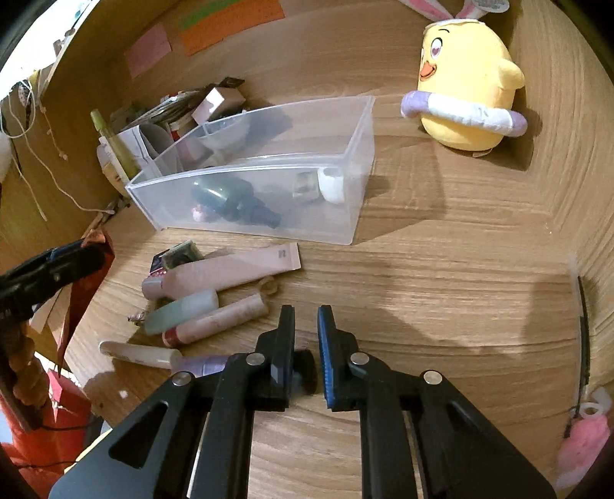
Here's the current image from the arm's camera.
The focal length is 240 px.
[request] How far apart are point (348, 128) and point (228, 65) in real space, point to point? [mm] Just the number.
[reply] 281
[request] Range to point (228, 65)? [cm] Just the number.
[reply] 31.3
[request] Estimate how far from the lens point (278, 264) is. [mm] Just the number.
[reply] 174
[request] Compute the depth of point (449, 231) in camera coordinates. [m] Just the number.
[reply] 0.162
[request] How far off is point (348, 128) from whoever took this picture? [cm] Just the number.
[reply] 24.8
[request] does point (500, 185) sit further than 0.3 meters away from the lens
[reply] no
